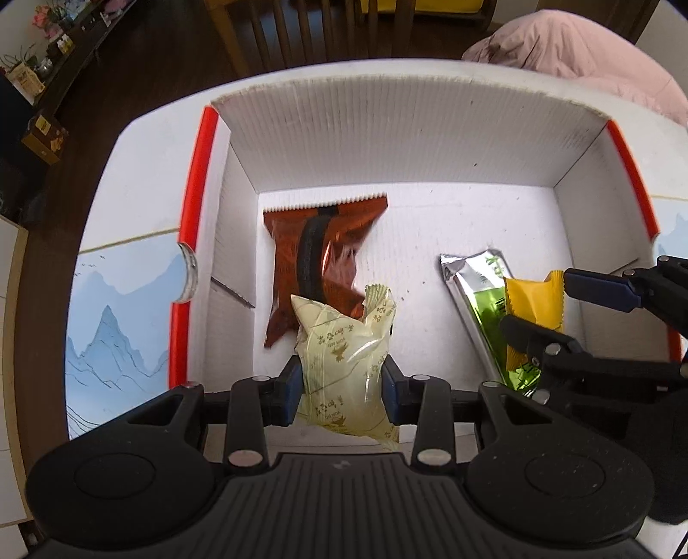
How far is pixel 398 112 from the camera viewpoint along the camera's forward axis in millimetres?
180

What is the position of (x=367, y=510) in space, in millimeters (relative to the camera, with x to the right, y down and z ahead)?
(5, 39, 46)

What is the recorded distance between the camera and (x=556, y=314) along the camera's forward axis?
154 millimetres

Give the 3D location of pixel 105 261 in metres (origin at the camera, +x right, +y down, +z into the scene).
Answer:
(-0.234, -0.025, 0.258)

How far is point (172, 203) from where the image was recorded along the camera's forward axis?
0.878 feet

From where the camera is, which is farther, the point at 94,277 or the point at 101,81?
the point at 101,81

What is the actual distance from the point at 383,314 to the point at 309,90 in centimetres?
13.3

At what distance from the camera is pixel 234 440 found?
0.066m

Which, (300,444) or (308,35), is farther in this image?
(308,35)

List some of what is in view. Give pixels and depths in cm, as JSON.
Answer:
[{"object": "pale cream packet", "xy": [344, 357], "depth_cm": 13.5}, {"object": "reddish-brown foil wrapper", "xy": [318, 262], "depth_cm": 18.3}, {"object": "open white box", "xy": [409, 142], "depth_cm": 20.6}, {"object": "counter", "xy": [116, 310], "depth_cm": 24.4}]

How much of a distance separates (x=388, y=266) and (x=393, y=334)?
0.166 feet

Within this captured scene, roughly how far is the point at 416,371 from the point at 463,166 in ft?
0.533

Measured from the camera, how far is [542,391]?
9.8 centimetres

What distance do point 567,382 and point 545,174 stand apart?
213 millimetres

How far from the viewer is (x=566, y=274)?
16.1 cm

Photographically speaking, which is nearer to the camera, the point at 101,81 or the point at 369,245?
the point at 369,245

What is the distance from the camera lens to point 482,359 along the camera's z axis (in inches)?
8.18

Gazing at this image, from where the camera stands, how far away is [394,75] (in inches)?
6.12
